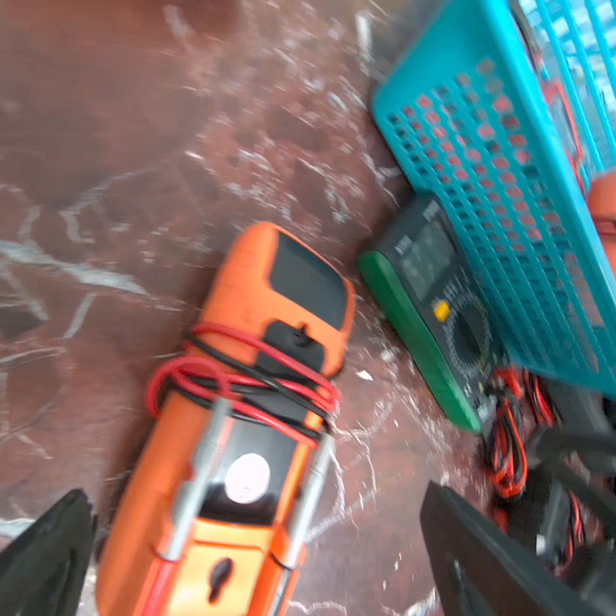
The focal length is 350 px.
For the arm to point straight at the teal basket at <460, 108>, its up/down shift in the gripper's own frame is 0.094 m up.
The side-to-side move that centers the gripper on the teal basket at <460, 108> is 0.121 m to the right.
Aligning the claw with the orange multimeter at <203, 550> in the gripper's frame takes 0.022 m to the left and 0.057 m down.
